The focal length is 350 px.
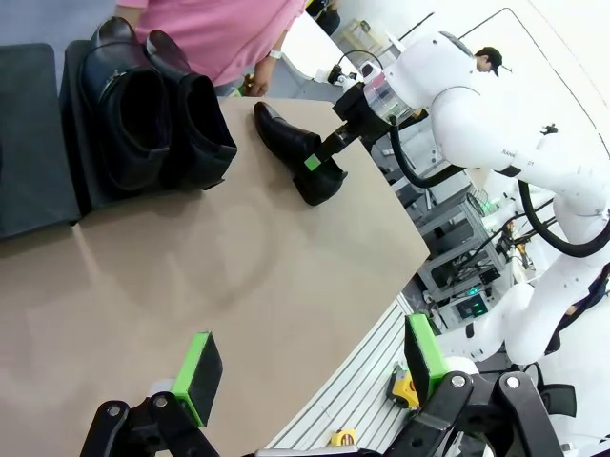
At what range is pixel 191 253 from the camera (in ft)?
1.612

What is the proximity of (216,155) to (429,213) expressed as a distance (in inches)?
107.99

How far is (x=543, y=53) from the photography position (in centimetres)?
289.4

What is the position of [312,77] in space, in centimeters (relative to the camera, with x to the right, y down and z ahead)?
(1.8, -54.4, 112.1)

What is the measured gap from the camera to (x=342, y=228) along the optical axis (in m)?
0.791

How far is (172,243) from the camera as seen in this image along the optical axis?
1.560 ft

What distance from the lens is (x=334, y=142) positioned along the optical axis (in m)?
0.612

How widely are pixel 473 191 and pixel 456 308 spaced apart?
3.368 feet

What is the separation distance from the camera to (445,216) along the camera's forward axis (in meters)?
2.604

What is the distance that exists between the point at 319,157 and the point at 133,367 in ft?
1.595

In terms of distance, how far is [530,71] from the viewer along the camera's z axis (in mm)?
3064

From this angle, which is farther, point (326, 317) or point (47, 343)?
point (326, 317)

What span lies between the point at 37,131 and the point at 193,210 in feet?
0.905

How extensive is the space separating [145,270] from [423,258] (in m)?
0.815

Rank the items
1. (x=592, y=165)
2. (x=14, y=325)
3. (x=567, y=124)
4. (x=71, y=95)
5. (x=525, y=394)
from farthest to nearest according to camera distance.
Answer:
(x=567, y=124)
(x=592, y=165)
(x=71, y=95)
(x=14, y=325)
(x=525, y=394)

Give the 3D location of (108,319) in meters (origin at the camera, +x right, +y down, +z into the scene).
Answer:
(-0.240, 0.103, 0.363)

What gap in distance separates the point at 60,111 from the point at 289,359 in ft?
1.620

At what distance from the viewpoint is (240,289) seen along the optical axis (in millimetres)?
523

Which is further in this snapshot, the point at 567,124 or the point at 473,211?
the point at 567,124

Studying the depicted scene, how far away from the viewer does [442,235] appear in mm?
2798

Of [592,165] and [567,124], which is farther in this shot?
[567,124]

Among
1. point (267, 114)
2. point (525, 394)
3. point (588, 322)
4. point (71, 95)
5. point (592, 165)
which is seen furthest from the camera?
point (588, 322)

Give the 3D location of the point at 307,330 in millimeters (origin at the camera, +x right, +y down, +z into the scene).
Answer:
(1, 164, 574)
